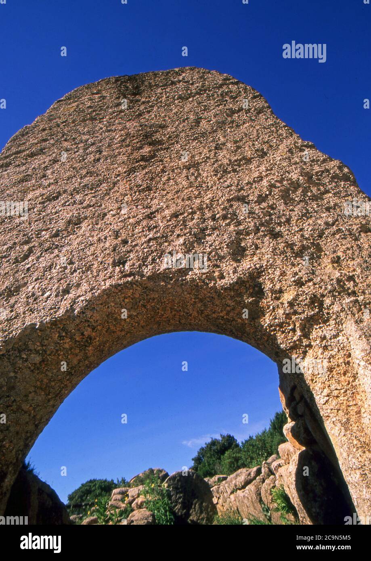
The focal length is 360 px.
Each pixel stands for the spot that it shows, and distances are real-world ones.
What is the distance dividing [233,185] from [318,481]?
2720mm

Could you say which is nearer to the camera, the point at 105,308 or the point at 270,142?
the point at 105,308

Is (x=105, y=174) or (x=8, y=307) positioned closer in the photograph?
(x=8, y=307)

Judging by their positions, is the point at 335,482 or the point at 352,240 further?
the point at 335,482

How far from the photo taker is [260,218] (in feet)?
8.77

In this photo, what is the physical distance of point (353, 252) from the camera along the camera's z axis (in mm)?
2480

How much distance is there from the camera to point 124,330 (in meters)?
2.63

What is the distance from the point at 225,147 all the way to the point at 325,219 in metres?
1.13

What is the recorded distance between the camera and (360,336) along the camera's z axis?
82.0 inches

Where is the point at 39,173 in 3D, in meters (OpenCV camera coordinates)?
(-1.34, -0.98, 3.34)

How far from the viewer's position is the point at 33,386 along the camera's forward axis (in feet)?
7.93

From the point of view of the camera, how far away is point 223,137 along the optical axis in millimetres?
3303

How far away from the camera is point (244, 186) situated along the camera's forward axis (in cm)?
288

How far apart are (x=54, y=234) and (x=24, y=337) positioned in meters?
0.86

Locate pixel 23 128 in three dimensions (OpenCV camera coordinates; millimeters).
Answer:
(-1696, -1588, 3803)

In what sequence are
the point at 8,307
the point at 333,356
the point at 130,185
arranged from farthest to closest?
the point at 130,185
the point at 8,307
the point at 333,356

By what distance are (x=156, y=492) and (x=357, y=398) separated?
6.73 m

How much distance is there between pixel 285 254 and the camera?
2.47 meters

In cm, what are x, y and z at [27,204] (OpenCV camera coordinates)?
(-135, -65, 311)

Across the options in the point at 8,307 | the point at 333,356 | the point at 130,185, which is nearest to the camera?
the point at 333,356

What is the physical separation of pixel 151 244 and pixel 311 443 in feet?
8.10

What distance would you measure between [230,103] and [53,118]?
6.07 ft

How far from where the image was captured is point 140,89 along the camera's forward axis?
155 inches
